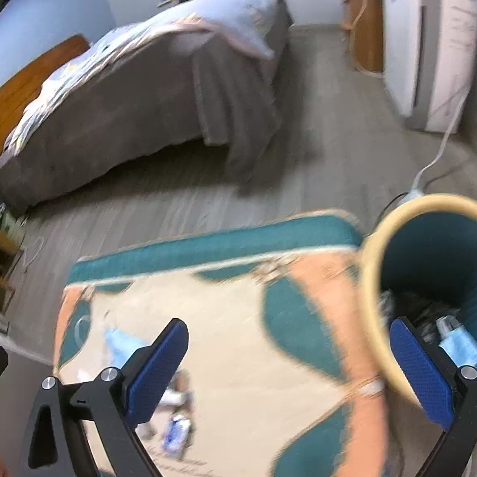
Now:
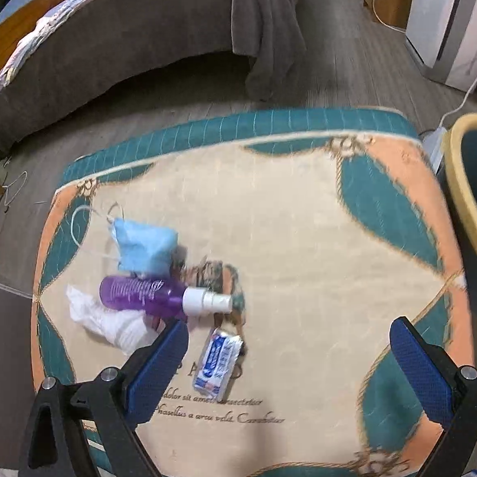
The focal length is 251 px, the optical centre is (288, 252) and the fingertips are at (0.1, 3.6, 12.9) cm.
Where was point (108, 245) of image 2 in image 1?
[104, 346]
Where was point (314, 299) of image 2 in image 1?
[239, 400]
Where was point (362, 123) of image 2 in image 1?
[289, 241]
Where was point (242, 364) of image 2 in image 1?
[192, 438]
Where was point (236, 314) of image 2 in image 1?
[187, 405]
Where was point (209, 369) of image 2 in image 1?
[171, 438]
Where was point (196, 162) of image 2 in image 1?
[161, 283]
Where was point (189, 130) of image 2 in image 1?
[157, 252]
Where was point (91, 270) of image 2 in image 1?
[94, 361]
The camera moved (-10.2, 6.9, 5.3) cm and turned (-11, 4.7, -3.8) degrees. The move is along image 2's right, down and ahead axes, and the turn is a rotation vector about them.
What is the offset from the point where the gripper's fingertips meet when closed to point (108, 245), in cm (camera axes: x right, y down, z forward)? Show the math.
In image 1: (104, 346)
Lens distortion: too large to triangulate
Depth ≈ 22.3 cm
Right of the camera ≈ -19.7 cm
Down from the camera ≈ -0.8 cm
From the fingertips = (right, down, depth) - fingertips = (-19.7, -0.8, 22.3) - (0.1, 3.6, 12.9) = (-19.8, -4.4, 9.4) cm
Would the fingertips close on that exact spot? no
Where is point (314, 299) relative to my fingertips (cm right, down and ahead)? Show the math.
In image 1: (239, 400)
Lens distortion: too large to triangulate
Depth ≈ 19.5 cm
Right of the camera = (x - centre x) × depth / focal length = (314 - 288) × 19.5 / 251 = 2.0 cm
Down from the camera = (y - centre y) × depth / focal length = (299 - 252) × 19.5 / 251 = 3.7 cm
From the fingertips = (right, down, depth) - fingertips = (2.0, 3.7, 19.5) - (0.1, 3.6, 12.9) = (1.9, 0.1, 6.6) cm
Would the fingertips close on that exact spot? no
